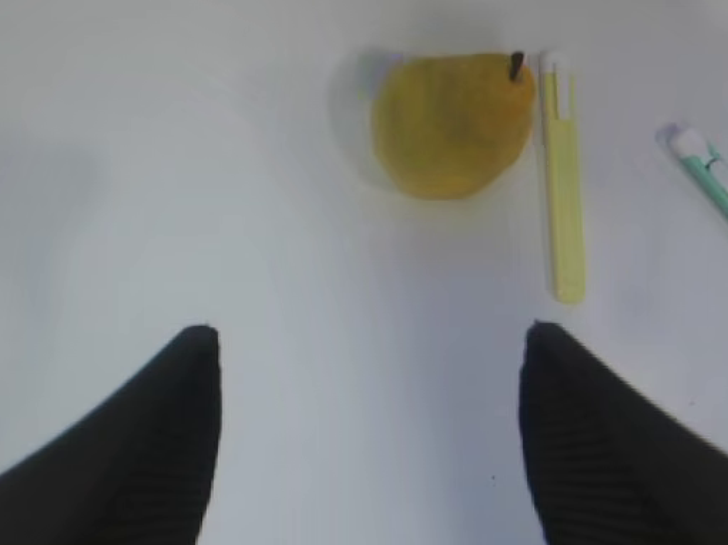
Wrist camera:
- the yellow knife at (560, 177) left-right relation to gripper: right
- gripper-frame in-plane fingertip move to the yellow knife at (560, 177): right 10 centimeters; down 5 centimeters
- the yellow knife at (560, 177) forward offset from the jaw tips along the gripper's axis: 24 centimeters
